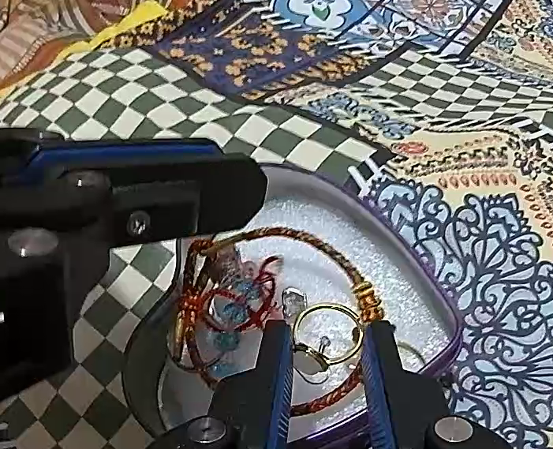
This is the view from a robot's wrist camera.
What is the depth value of pixel column 227, row 149? 0.214 m.
Estimate the distance from the camera to pixel column 120, row 402. Somewhere near 0.164 m.
What's the camera's distance to pixel column 64, row 179? Approximately 0.080 m.
Let me know the depth of pixel column 280, row 46. Its depth is about 0.310 m.
Using depth, how far is pixel column 64, row 179 from pixel column 227, row 149? Around 0.137 m.
